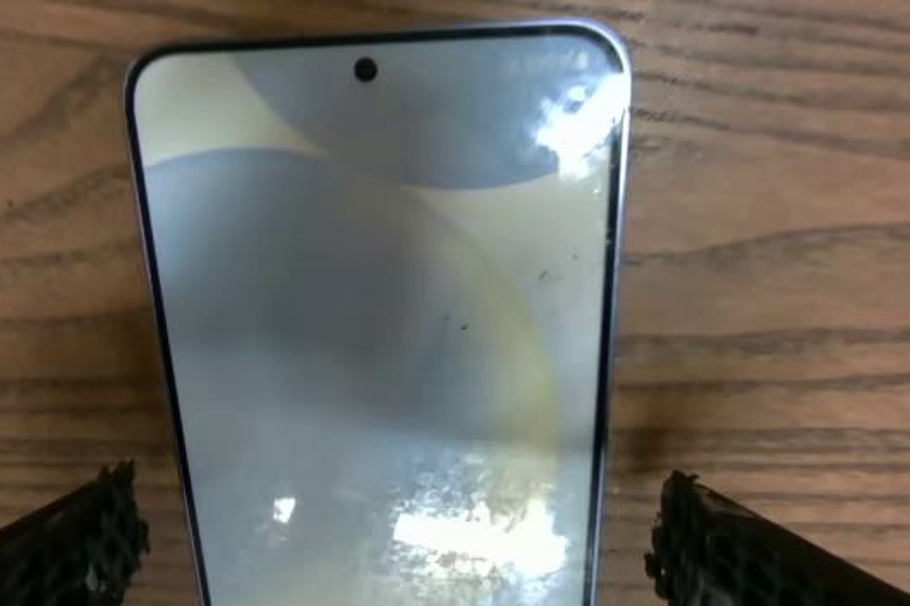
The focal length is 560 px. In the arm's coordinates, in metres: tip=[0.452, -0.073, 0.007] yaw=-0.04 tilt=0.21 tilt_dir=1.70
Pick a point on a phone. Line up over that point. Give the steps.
Phone: pixel (378, 172)
Going straight down, the gripper lands at: (396, 493)
Error right in the image ≈ -0.003 m
Error up in the image ≈ 0.055 m
Image right, in the arm's axes = (cos(yaw), sin(yaw)) = (cos(-0.04), sin(-0.04)) = (0.999, -0.040)
Image up, in the arm's axes = (-sin(yaw), cos(yaw)) = (0.040, 0.999)
Move = error right × image right + error up × image up = -0.003 × (0.999, -0.040) + 0.055 × (0.040, 0.999) = (-0.001, 0.055) m
New position = tip + move = (0.452, -0.073) + (-0.001, 0.055) = (0.451, -0.018) m
Length of the move = √((-0.001)² + 0.055²) = 0.055 m
Lined up to begin with (within 0.02 m)? 0.055 ≥ 0.02, so no
